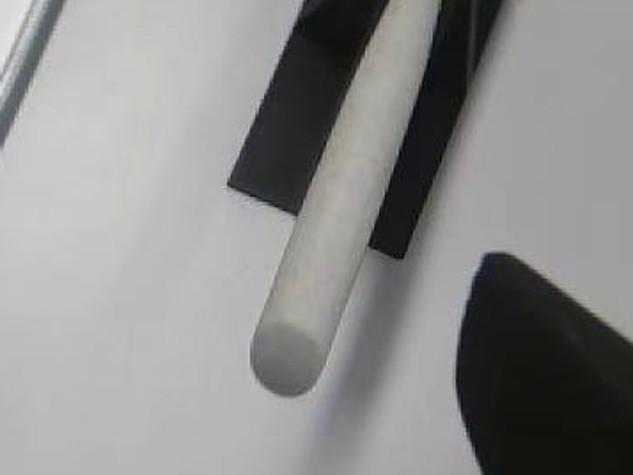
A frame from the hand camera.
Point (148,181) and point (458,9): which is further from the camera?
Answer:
I think point (148,181).
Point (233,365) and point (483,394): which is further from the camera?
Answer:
I think point (233,365).
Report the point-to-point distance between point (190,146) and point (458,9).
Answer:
They're about 129 millimetres apart.
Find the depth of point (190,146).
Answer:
The depth is 365 millimetres.
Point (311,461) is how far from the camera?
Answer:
Maybe 361 millimetres.
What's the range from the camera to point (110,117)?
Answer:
Looks like 362 millimetres.
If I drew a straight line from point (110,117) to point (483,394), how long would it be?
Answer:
Straight line: 281 millimetres.
